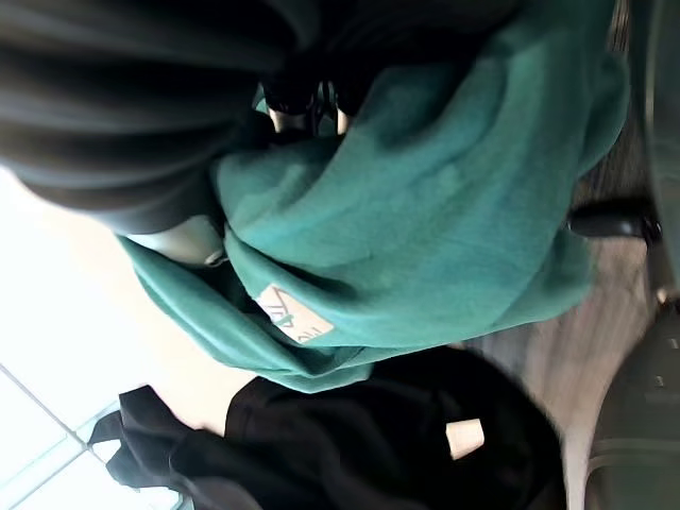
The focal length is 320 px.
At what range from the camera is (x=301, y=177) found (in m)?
0.067

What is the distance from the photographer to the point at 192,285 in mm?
91

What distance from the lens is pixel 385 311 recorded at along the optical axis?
0.245 feet

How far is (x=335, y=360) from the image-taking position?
0.118 m

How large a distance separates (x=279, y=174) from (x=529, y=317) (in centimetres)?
7.1

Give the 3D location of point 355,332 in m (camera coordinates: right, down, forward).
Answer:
(0.006, 0.016, 0.081)

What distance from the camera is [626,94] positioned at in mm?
80

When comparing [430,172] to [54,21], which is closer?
[54,21]

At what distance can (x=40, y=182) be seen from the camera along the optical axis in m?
0.058

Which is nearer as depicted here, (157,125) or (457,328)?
(157,125)

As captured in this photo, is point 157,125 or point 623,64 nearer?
point 157,125

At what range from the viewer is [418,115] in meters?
0.061

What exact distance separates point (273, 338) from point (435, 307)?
0.050 meters

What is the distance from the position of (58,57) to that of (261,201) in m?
0.039

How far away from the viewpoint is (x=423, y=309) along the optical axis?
0.073m

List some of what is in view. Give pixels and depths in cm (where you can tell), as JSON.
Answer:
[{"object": "green folds", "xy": [426, 214], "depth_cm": 6.4}, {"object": "black shirt", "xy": [373, 446]}]

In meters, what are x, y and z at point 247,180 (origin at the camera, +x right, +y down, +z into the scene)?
(-0.019, -0.020, 0.073)

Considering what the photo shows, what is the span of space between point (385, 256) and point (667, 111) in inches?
7.33
